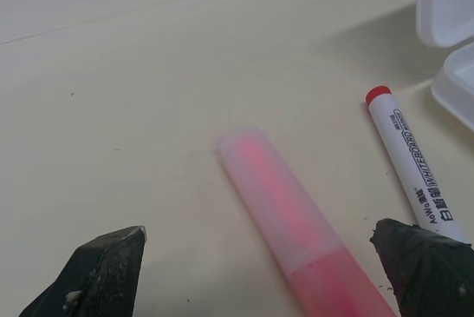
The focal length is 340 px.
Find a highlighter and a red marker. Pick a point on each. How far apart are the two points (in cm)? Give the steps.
Highlighter: at (304, 245), depth ≈ 13.6 cm
Red marker: at (414, 166), depth ≈ 15.4 cm
Difference in the image plane ≈ 6.3 cm
Depth difference = 15.4 - 13.6 = 1.8 cm
Total distance = √(difference in the image plane² + depth difference²) = √(6.3² + 1.8²) = 6.6 cm
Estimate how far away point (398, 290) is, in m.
0.088
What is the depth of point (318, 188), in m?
0.162
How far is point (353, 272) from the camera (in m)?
0.133
